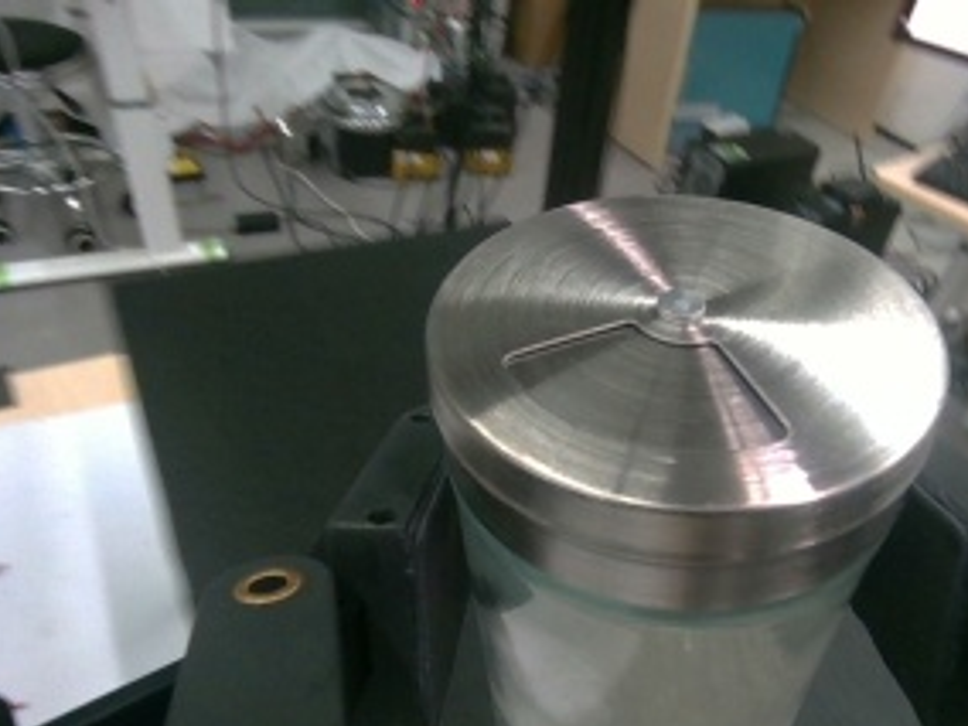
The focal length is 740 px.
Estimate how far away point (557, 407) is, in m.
0.071
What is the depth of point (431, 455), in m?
0.088
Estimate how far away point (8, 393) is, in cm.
52.3
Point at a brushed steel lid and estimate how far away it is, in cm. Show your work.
Pixel: (690, 366)
Edges: (434, 403), (939, 403)
Size in pixels = 939 - 434 = 505 px
Physical size ≈ 4.9 cm
Distance = focal length * physical size / size in pixels = 740 * 4.9 / 505 = 7.2 cm
